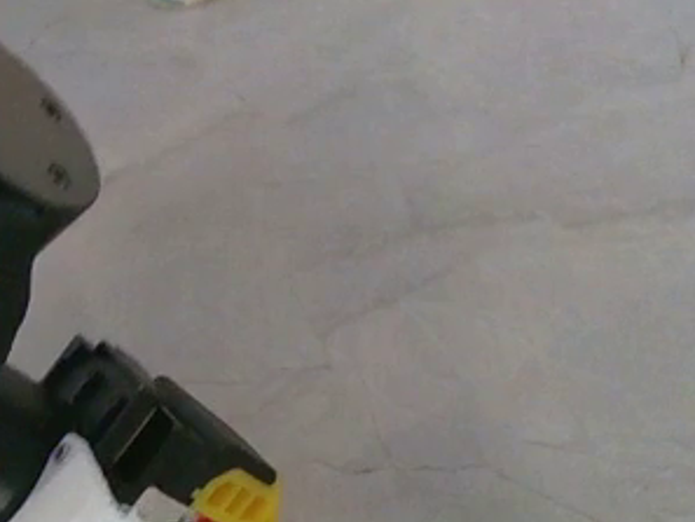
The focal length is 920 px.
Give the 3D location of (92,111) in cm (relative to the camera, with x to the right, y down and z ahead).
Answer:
(-16.0, -9.5, 57.0)

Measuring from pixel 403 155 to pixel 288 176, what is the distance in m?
0.06

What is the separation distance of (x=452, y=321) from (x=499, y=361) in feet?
0.09

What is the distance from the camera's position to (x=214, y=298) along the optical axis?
0.44 m

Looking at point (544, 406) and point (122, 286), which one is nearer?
point (544, 406)

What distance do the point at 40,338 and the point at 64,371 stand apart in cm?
17.6

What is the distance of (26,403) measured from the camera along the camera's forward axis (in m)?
0.26

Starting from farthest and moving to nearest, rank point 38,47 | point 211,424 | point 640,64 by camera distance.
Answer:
point 38,47 → point 640,64 → point 211,424

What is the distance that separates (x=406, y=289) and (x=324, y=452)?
8.4cm

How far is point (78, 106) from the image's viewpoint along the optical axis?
1.899 feet

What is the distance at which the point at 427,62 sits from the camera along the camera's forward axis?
0.50 meters

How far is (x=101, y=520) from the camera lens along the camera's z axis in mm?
230

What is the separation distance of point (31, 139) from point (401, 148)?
0.28 meters

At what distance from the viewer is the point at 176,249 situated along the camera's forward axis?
1.536ft

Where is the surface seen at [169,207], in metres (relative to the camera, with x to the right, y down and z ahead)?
(-0.096, -0.029, 0.491)

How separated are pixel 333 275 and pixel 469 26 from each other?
0.556ft

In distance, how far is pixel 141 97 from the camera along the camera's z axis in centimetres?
56.3

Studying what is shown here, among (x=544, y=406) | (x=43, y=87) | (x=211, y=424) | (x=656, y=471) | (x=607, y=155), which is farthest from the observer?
(x=607, y=155)

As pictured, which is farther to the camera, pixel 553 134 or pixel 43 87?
pixel 553 134

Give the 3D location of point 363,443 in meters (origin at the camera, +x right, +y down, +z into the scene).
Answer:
(0.006, 0.073, 0.368)

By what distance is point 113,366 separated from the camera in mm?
280

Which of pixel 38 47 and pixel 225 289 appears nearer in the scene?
pixel 225 289

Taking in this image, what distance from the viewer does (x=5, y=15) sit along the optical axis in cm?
68.5
